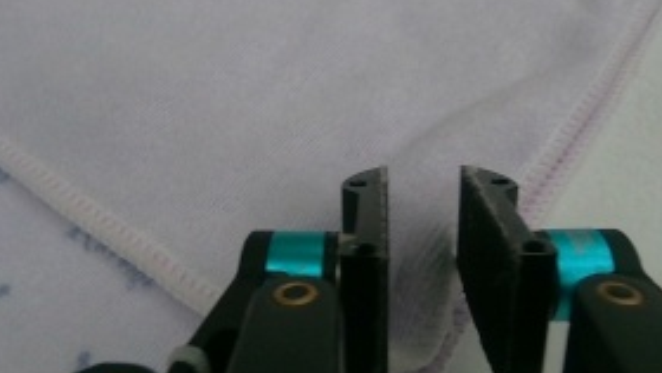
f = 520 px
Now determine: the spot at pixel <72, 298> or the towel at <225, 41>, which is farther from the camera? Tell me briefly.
the towel at <225, 41>

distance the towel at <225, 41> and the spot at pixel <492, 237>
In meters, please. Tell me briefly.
Close to 0.111 m.

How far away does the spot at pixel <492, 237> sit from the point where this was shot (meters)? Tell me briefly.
Roughly 0.078 m.

